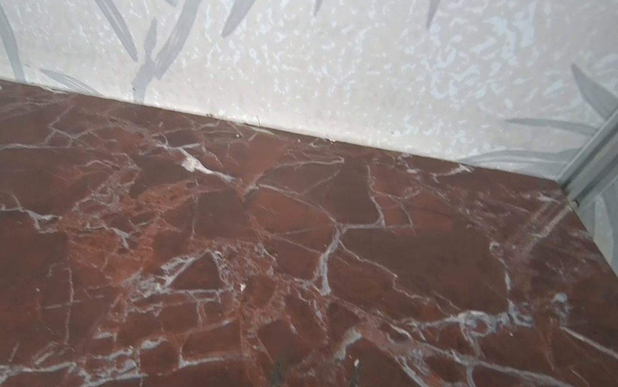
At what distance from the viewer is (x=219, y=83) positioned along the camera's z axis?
460 millimetres

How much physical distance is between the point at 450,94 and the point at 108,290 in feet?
1.441

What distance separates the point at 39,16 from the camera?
411 millimetres

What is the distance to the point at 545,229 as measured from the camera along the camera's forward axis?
0.404m

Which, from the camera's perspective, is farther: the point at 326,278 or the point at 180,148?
the point at 180,148

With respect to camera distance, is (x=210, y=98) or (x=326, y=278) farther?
(x=210, y=98)

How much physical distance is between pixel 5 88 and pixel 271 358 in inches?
20.31

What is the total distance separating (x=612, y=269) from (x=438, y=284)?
0.595ft

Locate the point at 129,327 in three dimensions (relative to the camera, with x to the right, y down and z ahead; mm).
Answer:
(-135, 95, 222)

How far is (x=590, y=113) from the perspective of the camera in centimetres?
46.5

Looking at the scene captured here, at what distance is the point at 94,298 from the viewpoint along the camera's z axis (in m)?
0.230

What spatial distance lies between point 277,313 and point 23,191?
0.284m

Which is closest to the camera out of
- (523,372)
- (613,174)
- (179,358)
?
(179,358)

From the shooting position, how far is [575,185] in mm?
481

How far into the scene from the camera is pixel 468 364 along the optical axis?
0.267m

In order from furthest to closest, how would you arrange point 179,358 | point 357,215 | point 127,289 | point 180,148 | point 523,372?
1. point 180,148
2. point 357,215
3. point 523,372
4. point 127,289
5. point 179,358

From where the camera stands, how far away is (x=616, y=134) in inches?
17.78

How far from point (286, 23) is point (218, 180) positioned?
20.1 cm

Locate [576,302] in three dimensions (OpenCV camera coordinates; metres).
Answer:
(0.229, 0.091, 0.337)

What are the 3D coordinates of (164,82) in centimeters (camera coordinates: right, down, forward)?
(-21.2, -15.2, 45.9)

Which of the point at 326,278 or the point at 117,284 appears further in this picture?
the point at 326,278

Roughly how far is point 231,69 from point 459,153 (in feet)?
1.083

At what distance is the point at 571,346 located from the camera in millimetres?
301
